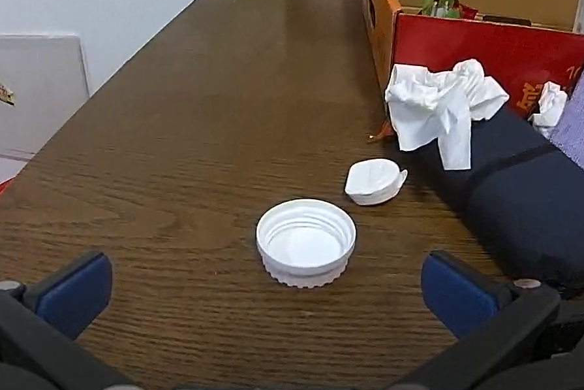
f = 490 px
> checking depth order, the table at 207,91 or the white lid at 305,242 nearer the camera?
the white lid
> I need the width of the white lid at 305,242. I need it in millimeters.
41 mm
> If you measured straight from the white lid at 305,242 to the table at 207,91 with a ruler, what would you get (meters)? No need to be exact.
0.18 m
